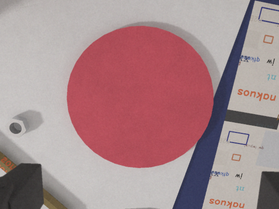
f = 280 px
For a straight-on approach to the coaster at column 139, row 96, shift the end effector 9 mm left and 12 mm up.
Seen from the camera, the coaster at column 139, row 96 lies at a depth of 196 mm.
